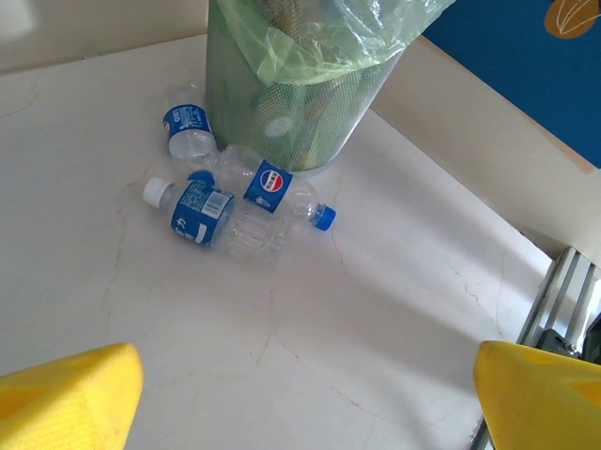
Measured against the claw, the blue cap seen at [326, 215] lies right.
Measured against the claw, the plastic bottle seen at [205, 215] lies left.
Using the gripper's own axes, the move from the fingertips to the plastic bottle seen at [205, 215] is 4 in to the left, 3 in down and 11 in forward.
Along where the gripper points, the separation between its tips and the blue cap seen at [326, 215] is 14 in.
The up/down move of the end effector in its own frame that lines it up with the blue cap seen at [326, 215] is 5 in down.
